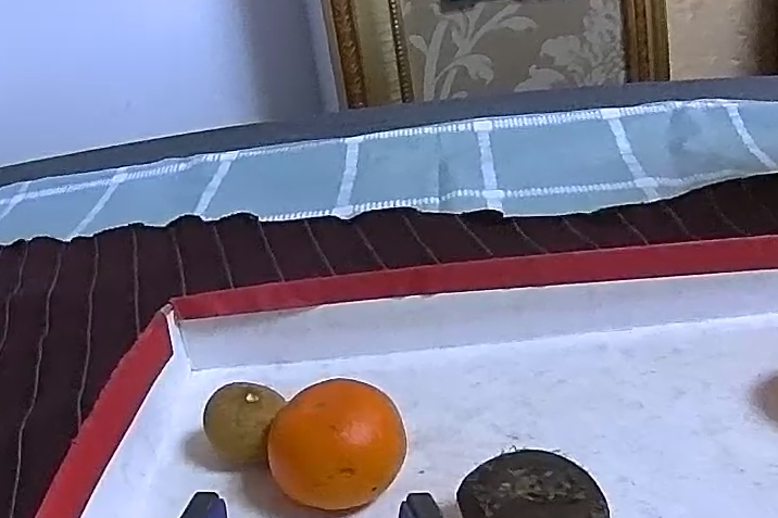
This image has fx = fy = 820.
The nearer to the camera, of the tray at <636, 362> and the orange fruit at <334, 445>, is the orange fruit.
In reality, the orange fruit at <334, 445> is 4.4 centimeters wide.
